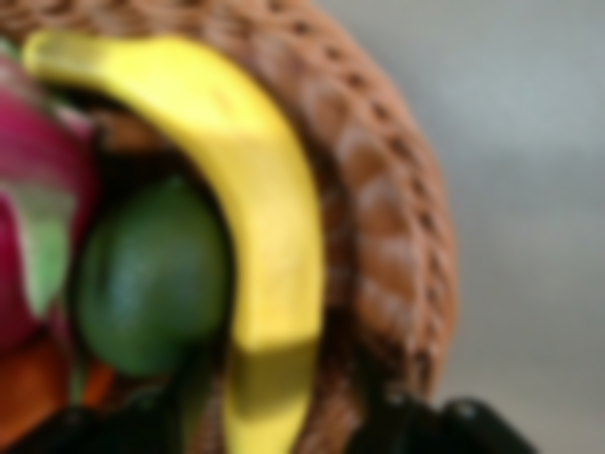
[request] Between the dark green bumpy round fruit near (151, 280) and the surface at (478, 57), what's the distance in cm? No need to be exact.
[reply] 18
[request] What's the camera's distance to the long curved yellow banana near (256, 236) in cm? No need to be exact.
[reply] 14
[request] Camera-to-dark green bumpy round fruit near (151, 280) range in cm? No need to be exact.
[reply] 14
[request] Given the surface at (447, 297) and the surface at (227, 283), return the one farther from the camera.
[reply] surface at (227, 283)
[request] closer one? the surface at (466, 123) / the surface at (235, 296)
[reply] surface at (235, 296)
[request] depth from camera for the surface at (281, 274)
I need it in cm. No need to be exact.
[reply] 14
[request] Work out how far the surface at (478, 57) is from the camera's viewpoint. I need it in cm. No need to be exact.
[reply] 17
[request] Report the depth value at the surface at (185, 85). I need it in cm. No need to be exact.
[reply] 13
